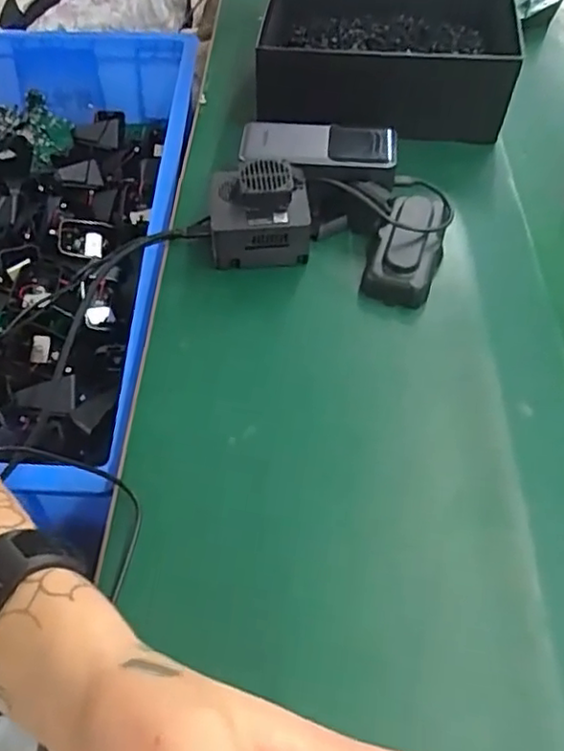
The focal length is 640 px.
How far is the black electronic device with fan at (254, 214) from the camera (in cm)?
51.7
